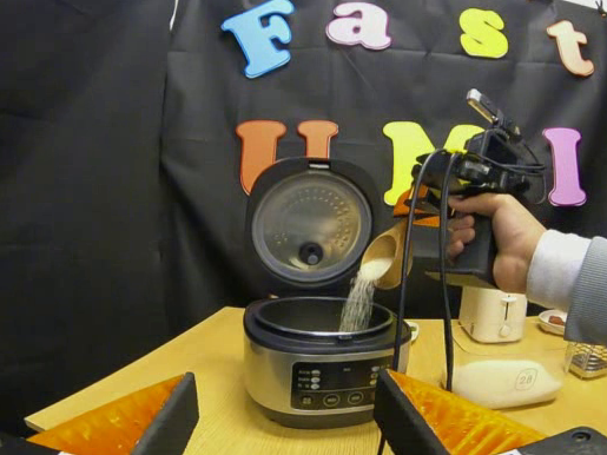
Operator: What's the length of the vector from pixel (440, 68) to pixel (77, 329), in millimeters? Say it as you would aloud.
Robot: one thousand four hundred forty millimetres
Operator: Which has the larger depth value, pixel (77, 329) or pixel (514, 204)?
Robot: pixel (77, 329)
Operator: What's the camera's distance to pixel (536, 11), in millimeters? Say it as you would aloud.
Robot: one thousand thirty millimetres
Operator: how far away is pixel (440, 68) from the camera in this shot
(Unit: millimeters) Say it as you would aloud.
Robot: one thousand ninety-eight millimetres
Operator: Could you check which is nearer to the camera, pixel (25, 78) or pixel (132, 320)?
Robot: pixel (25, 78)
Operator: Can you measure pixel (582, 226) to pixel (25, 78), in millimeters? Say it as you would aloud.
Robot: one thousand seven hundred twenty-nine millimetres
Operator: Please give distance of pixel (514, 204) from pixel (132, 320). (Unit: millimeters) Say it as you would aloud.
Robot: one thousand sixty-nine millimetres
